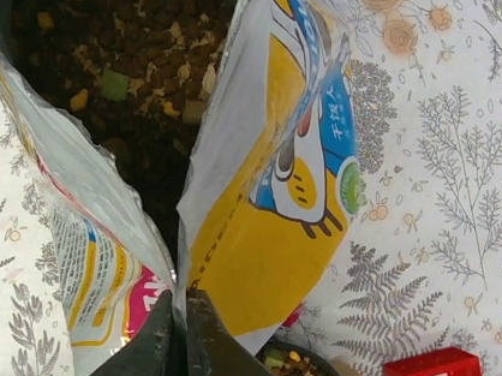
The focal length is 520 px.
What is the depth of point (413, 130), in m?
0.421
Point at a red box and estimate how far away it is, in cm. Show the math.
Location: (442, 372)
Edges: (383, 371), (480, 371)
Span in pixels = 480 - 383 = 97 px
Physical span: about 7.3 cm
Distance = focal length * physical span / span in pixels = 520 * 7.3 / 97 = 39.1 cm
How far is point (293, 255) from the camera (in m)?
0.198
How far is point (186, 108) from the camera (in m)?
0.254
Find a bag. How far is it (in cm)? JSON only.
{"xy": [269, 204], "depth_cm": 18.7}
